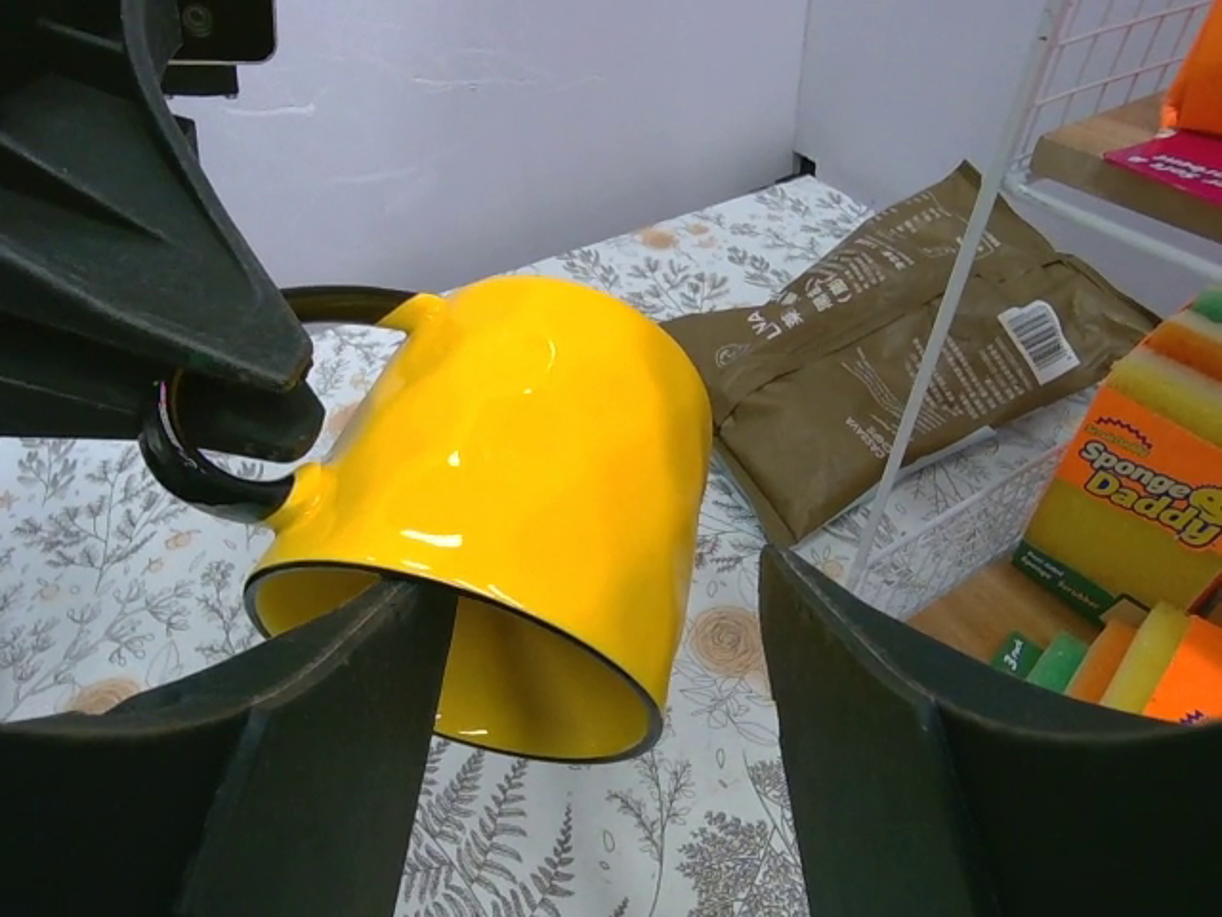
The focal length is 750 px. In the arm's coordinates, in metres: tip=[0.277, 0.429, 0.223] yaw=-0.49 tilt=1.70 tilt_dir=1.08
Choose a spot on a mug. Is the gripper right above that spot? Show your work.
Mug: pixel (520, 463)
Where the gripper would land: (604, 563)
Error right in the picture ≈ -0.014 m
Error up in the picture ≈ 0.003 m
Picture right, in the arm's axes = (cos(yaw), sin(yaw)) = (cos(-0.49), sin(-0.49)) = (0.882, -0.471)
Picture up, in the arm's axes = (-sin(yaw), cos(yaw)) = (0.471, 0.882)
Move = error right × picture right + error up × picture up = -0.014 × (0.882, -0.471) + 0.003 × (0.471, 0.882) = (-0.011, 0.009) m
Target = tip + move = (0.277, 0.429) + (-0.011, 0.009) = (0.266, 0.438) m
Length of the move = √((-0.011)² + 0.009²) = 0.014 m
Lined up (within 0.02 m)? 0.014 < 0.02, so yes
